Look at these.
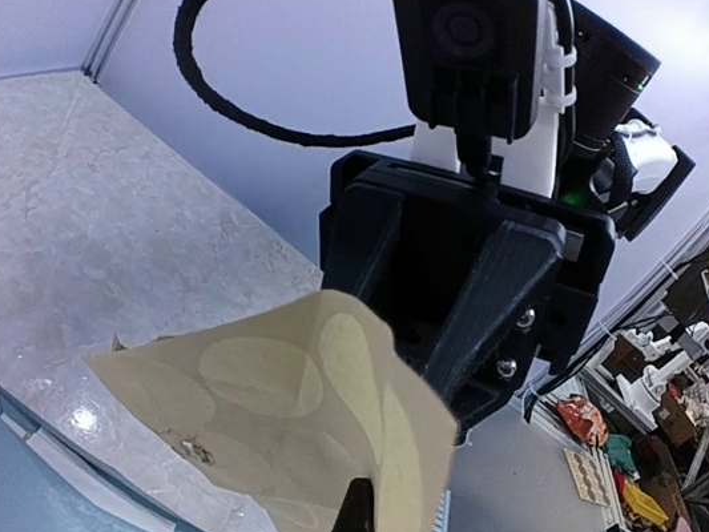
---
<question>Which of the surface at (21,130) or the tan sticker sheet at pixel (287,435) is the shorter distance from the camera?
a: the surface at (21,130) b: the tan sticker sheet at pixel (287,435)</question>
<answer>b</answer>
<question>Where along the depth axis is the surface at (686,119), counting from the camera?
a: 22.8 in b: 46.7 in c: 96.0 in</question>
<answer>a</answer>
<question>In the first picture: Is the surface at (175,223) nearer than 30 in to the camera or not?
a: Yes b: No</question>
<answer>a</answer>
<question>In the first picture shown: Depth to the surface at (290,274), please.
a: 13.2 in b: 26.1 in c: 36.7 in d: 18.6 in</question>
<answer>b</answer>
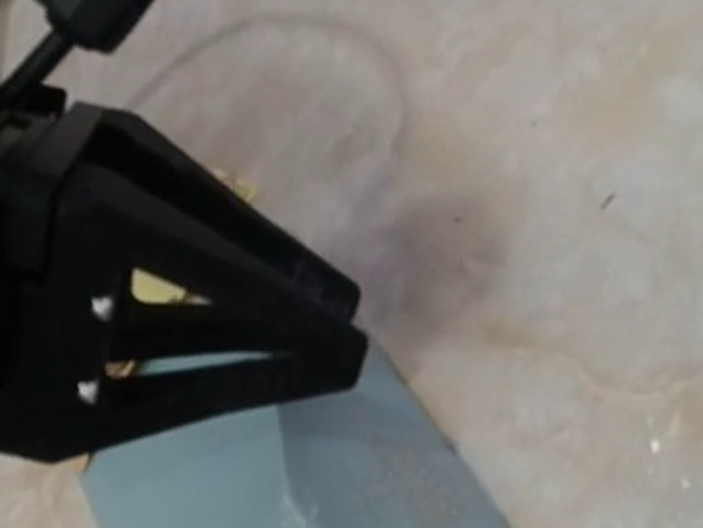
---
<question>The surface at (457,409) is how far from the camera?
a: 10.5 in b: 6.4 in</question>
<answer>a</answer>
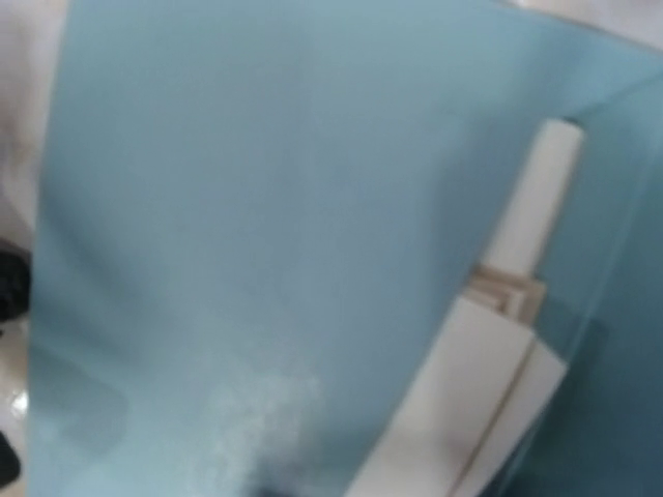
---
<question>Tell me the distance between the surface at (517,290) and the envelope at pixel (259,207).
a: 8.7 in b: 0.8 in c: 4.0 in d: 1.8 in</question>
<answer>d</answer>
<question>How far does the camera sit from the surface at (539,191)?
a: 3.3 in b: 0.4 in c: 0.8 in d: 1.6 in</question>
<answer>a</answer>
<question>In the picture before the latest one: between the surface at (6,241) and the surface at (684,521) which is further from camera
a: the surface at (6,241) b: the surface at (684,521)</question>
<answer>b</answer>
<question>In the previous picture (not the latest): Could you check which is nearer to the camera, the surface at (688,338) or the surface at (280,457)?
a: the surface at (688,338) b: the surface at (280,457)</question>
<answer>a</answer>
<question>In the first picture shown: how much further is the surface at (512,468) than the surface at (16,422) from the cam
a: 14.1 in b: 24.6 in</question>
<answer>a</answer>
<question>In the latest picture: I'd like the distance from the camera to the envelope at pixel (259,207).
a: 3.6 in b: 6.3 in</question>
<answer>a</answer>
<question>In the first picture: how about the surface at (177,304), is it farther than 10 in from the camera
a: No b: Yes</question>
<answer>b</answer>
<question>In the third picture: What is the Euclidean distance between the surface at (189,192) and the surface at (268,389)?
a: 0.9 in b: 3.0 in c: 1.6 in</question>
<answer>c</answer>
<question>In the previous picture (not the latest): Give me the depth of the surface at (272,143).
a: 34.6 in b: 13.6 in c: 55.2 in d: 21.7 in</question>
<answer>b</answer>
